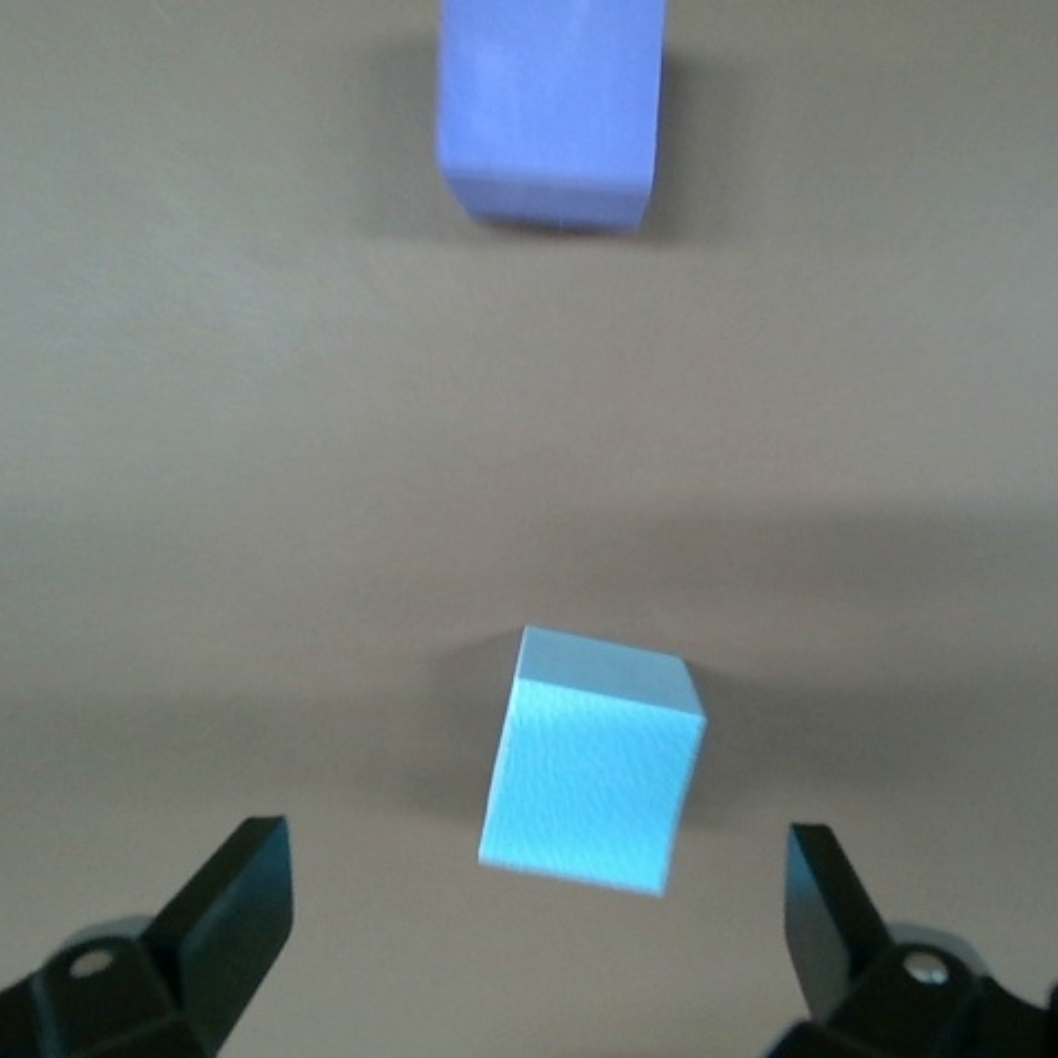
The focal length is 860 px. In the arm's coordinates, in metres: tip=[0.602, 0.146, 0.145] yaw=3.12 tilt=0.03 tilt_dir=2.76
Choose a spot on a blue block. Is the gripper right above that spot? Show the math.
Blue block: at (605, 726)
Spot straight below the gripper: (555, 692)
Error right in the image ≈ 0.015 m
Error up in the image ≈ -0.012 m
Image right, in the arm's axes = (cos(yaw), sin(yaw)) = (cos(3.12), sin(3.12)) = (-1.000, 0.022)
Image up, in the arm's axes = (-sin(yaw), cos(yaw)) = (-0.022, -1.000)
Move = error right * image right + error up * image up = 0.015 * (-1.000, 0.022) + (-0.012) * (-0.022, -1.000) = (-0.015, 0.012) m
Target = tip + move = (0.602, 0.146) + (-0.015, 0.012) = (0.587, 0.158) m
Length of the move = sqrt((-0.015)^2 + 0.012^2) = 0.019 m
Lined up (within 0.02 m)? 0.019 < 0.02, so yes
